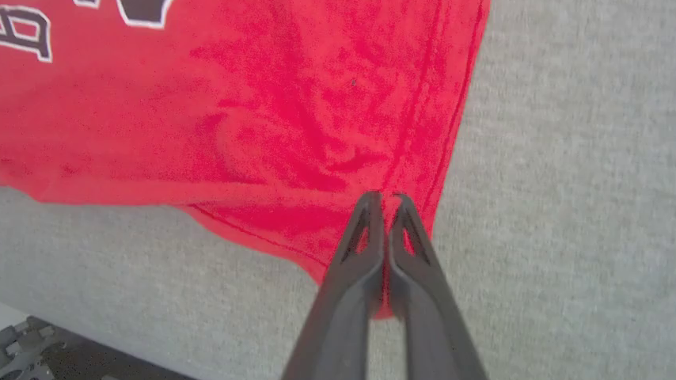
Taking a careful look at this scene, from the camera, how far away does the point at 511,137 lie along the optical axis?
13.8 cm

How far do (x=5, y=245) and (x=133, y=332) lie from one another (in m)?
0.101

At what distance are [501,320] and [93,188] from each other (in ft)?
0.611

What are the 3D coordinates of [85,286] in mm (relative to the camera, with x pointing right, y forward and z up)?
(-126, 207, -48)

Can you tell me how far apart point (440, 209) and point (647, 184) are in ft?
0.231

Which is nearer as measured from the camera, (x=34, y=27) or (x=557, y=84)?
(x=557, y=84)

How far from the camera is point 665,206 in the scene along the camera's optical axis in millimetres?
122

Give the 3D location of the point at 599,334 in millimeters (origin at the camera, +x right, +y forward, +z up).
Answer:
(88, 126, -49)

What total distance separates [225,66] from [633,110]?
0.533 feet

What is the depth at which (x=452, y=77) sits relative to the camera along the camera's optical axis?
0.472ft

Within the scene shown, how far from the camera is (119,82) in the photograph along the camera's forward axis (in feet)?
0.631

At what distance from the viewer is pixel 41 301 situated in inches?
8.63

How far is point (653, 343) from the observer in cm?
12.0

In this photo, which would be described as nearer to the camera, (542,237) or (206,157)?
(542,237)

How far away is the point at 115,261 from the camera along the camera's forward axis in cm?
19.8

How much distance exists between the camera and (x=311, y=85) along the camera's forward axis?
0.160m

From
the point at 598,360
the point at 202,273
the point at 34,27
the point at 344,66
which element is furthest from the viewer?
the point at 34,27

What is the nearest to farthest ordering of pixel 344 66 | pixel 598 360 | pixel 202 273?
pixel 598 360 → pixel 344 66 → pixel 202 273

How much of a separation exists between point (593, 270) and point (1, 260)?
11.55 inches

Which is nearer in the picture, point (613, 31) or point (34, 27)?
point (613, 31)

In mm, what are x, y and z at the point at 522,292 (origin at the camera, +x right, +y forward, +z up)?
(65, 135, -36)

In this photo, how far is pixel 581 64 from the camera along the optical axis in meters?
0.132

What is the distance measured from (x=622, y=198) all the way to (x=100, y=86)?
0.758ft
